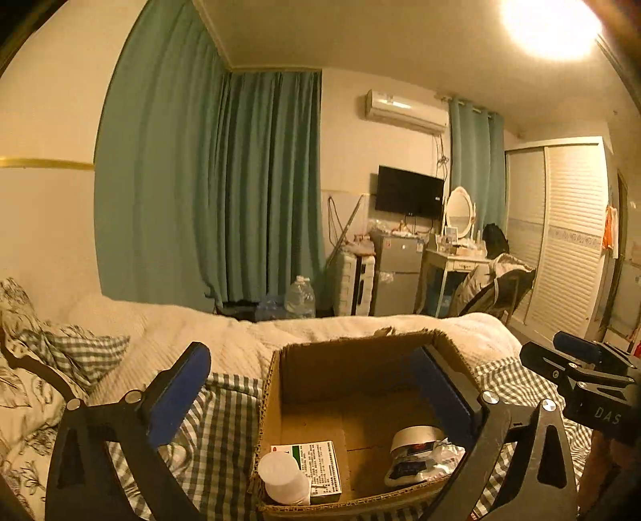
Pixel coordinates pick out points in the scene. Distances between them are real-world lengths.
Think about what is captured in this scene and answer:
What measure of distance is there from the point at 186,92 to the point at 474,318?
6.198ft

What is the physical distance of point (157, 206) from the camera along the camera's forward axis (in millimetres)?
1077

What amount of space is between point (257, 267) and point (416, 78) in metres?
2.558

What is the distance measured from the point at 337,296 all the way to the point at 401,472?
6.081ft

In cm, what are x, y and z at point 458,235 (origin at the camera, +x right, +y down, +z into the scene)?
(151.2, -40.8, 219.3)

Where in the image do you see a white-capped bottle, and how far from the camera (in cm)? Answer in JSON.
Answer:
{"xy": [282, 477], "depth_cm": 13.9}

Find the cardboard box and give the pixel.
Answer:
(277, 400)

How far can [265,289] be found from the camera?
7.893ft

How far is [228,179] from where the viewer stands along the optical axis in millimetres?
2085

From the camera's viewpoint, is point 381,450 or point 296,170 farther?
point 296,170

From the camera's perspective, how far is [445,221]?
218.2cm

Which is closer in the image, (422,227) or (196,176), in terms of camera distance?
(196,176)

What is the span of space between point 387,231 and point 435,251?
531mm

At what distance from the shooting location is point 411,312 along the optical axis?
2123mm

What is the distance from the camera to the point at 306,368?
35.7cm

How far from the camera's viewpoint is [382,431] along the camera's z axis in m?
0.335

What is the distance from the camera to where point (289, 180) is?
2.121 meters

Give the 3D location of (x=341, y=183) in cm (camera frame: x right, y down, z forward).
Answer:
(27.6, -83.7, 215.3)

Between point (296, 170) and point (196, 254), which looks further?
point (296, 170)
